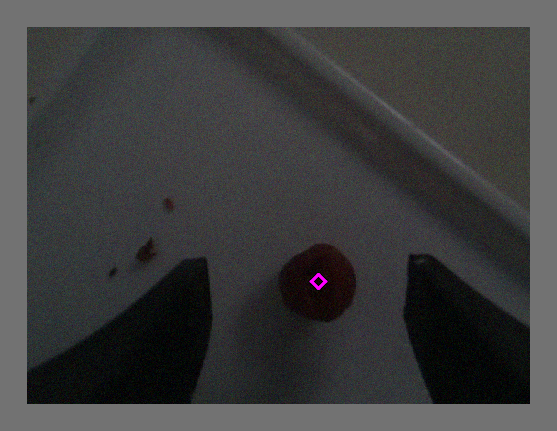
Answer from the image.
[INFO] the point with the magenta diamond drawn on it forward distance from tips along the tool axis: 1.4 centimeters
